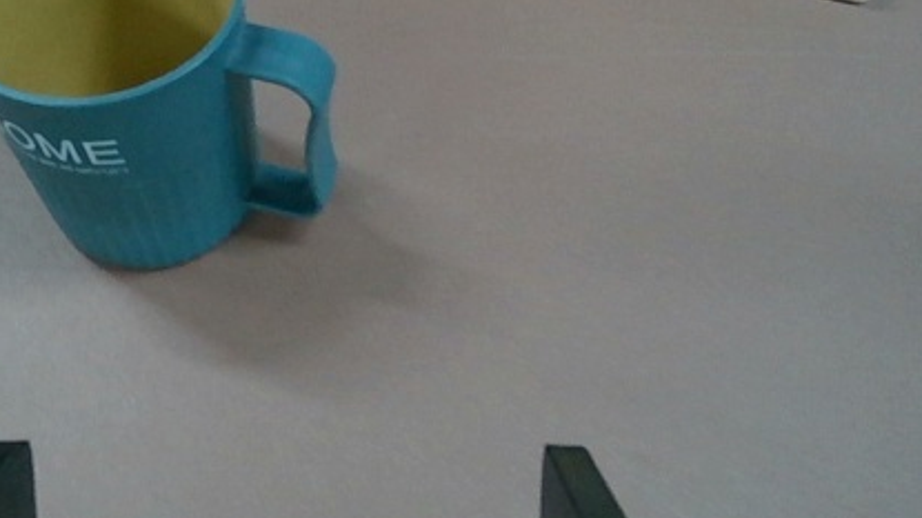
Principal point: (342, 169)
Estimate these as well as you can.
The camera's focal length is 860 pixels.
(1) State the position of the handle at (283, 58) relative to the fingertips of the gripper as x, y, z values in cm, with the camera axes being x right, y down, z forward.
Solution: -0.6, -9.3, 7.3
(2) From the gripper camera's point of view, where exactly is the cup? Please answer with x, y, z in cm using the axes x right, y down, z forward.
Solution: -8.3, -4.4, 30.0
